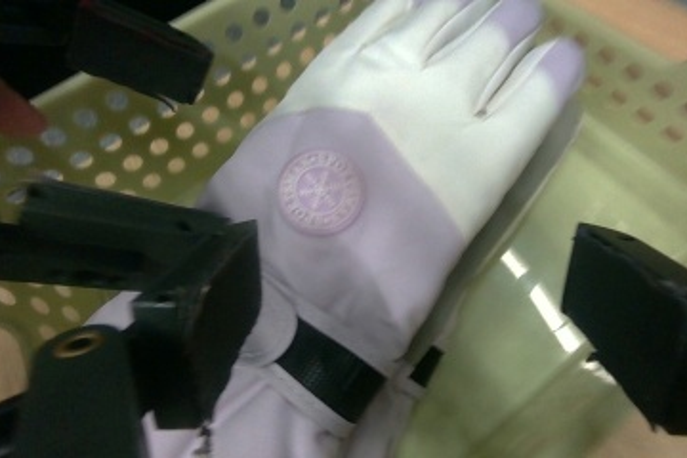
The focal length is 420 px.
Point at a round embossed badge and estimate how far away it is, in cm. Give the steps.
Pixel: (319, 180)
Endpoints: (279, 192), (363, 192)
Span in the image = 363 - 279 = 84 px
Actual span ≈ 2.9 cm
Distance from the camera = focal length · actual span / span in the image = 420 · 2.9 / 84 = 14.5 cm
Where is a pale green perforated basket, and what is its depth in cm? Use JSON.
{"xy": [665, 176], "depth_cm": 20.0}
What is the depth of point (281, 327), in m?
0.125
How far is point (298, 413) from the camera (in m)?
0.118
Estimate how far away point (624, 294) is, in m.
0.076
